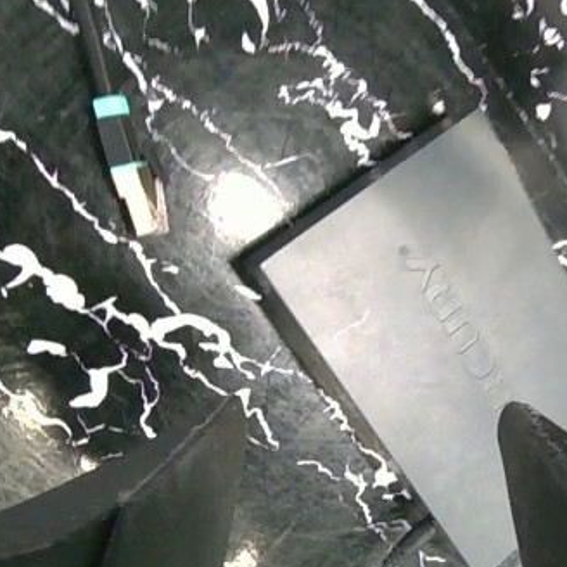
Is the teal-banded connector @ (123, 154)'s pixel x-coordinate less than half the image width?

Yes.

If someone looks at this photo as it is, which side, right or left, should they search for the teal-banded connector @ (123, 154)?

Left.

